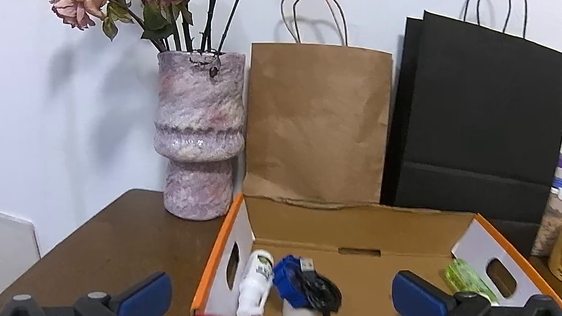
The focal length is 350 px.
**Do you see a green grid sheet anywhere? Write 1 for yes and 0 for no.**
0

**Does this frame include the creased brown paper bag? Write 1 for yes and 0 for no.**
1

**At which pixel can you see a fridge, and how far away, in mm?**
I can't see the fridge here.

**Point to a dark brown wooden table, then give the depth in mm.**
[108, 246], 404 millimetres

